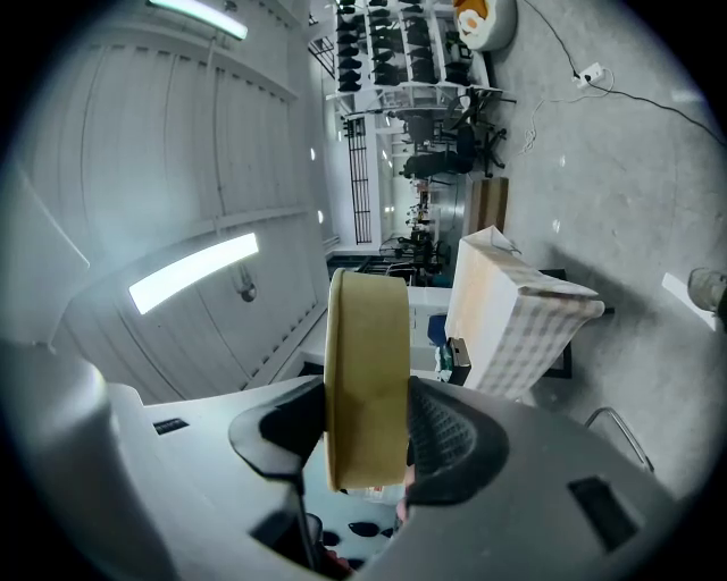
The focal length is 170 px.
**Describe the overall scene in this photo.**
This is a wide fisheye view, turned on its side, of a large indoor space with a grey floor and a pale panelled ceiling. A gripper with black fingers holds a yellowish object in the foreground. A checkered cloth, office chairs and shelves of dark items can be seen beyond it.

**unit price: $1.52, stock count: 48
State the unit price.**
$1.52

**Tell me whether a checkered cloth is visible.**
Yes, it is.

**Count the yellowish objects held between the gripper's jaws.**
One

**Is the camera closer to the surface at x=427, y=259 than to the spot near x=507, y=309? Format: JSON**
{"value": false}

